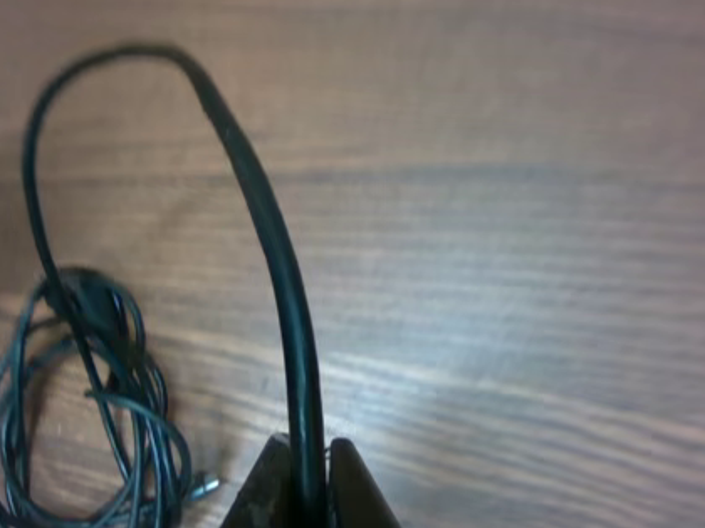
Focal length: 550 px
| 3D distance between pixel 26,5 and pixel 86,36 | 0.06 m |
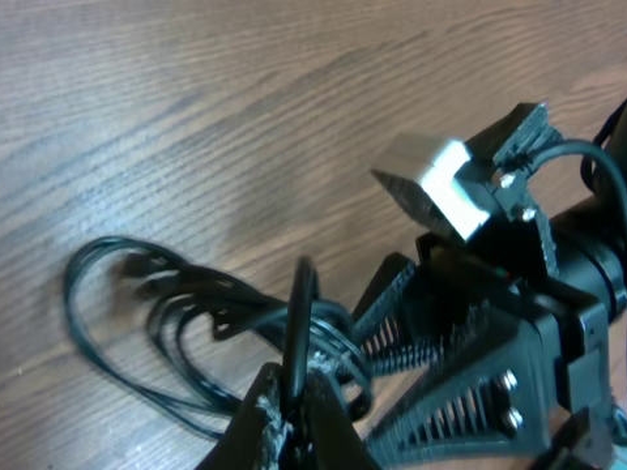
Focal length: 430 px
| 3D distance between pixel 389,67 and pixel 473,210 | 0.28 m |
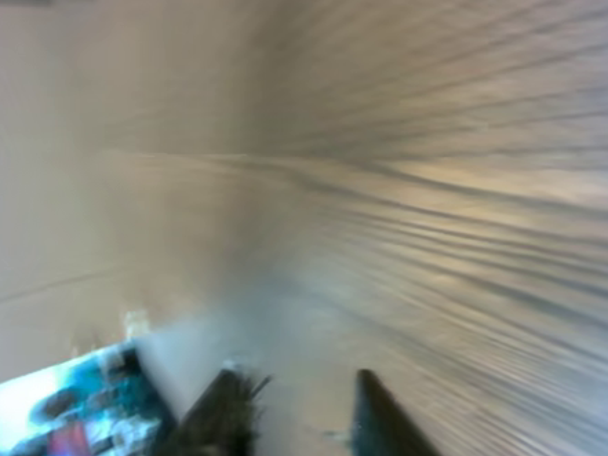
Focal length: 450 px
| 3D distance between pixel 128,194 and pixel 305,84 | 0.55 m |
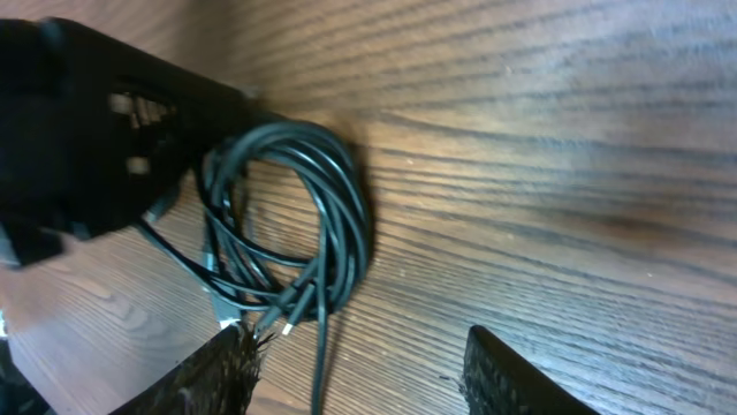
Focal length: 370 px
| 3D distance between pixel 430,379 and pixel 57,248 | 0.14 m |
